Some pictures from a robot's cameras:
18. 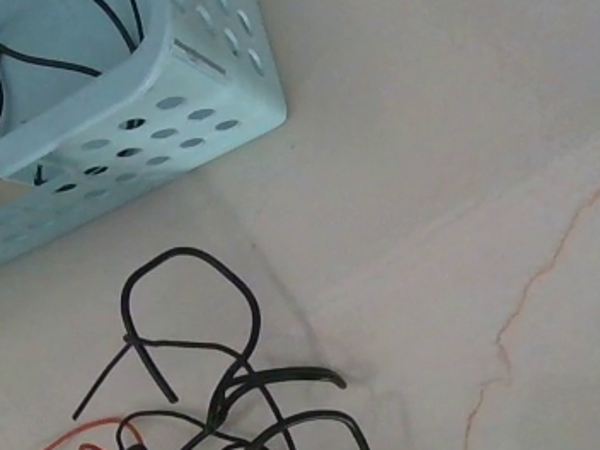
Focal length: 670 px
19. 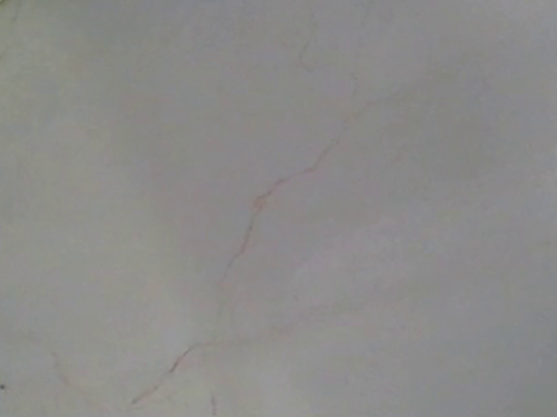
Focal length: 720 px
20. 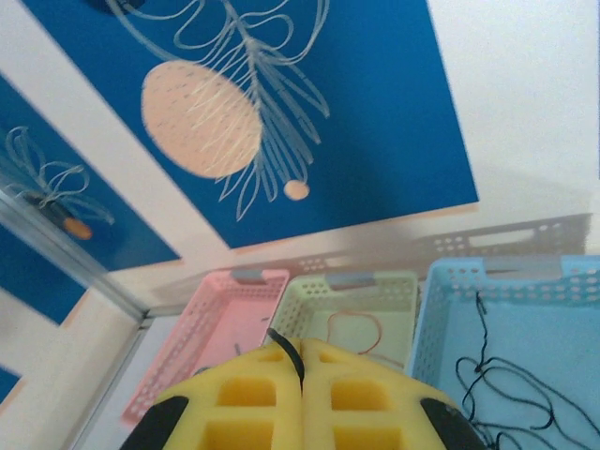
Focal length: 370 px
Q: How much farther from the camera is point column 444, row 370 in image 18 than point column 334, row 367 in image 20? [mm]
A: 129
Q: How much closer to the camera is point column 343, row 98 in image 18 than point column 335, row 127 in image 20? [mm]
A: 211
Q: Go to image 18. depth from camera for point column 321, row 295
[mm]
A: 226
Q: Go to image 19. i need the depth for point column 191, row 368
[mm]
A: 221
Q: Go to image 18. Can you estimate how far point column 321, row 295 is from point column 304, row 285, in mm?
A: 7
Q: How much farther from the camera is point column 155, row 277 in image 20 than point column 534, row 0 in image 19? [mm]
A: 638
